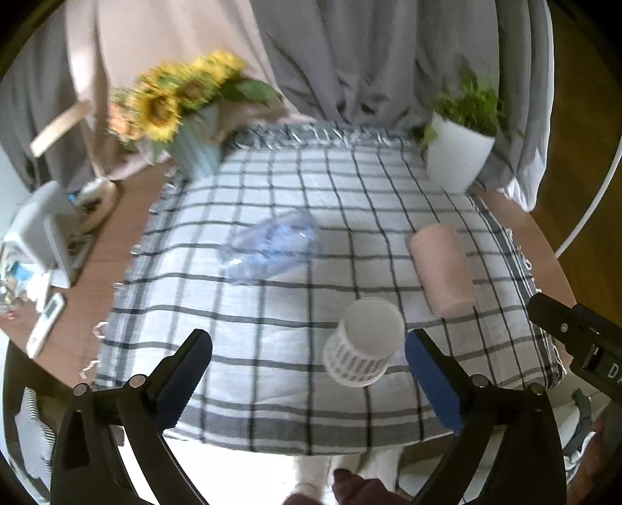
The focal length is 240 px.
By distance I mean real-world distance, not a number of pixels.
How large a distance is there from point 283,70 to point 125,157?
0.505 metres

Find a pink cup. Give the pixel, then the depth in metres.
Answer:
[441,268], 0.248 metres

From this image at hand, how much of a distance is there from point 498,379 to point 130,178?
2.896 ft

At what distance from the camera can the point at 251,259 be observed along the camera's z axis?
0.938 feet

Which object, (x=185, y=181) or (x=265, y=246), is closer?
(x=265, y=246)

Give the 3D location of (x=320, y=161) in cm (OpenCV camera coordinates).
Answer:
(2.4, -21.7, 47.2)

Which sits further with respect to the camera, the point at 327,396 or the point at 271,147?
the point at 271,147

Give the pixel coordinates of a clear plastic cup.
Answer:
(272, 249)

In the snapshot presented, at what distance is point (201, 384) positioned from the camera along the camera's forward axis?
0.222 meters

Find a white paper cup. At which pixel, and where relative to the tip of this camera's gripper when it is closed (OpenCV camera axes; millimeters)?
(363, 344), offset (41, 25, 38)

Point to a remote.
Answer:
[46,323]

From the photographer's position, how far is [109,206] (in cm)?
40.5

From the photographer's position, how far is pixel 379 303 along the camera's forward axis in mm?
187

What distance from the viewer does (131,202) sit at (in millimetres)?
428

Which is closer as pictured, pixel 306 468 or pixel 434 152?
pixel 306 468

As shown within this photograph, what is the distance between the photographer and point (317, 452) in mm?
182

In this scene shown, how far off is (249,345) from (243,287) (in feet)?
0.256

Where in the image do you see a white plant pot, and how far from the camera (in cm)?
[458, 155], 34.9 cm

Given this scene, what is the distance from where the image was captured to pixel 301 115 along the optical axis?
0.507 m

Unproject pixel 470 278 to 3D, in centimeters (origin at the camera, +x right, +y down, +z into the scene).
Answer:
(19.1, 1.7, 23.4)

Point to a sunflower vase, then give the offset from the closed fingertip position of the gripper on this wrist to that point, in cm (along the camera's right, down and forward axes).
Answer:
(194, 144), offset (-21.5, -26.1, 24.5)

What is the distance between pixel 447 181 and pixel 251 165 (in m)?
0.411

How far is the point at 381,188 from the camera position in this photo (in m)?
0.416
